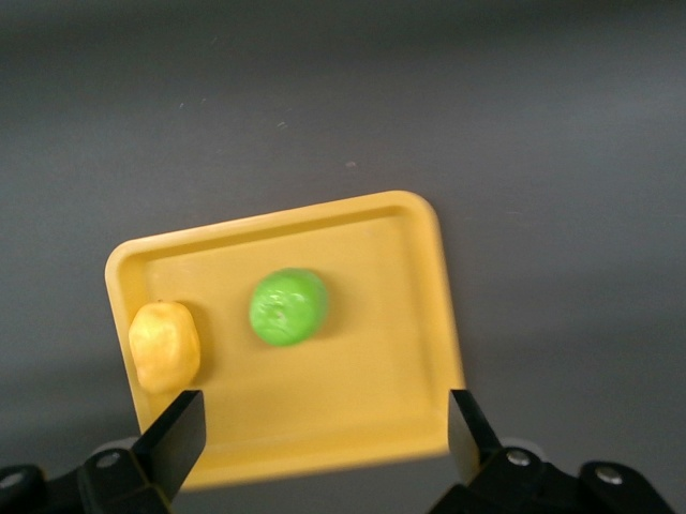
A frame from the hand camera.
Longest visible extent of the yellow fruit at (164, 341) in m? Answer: 0.085 metres.
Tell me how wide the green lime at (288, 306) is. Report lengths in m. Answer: 0.070 metres.
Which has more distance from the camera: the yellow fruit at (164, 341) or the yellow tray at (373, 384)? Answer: The yellow tray.
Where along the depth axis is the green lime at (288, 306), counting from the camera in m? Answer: 0.361 metres.
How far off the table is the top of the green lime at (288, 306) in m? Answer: 0.077 metres.
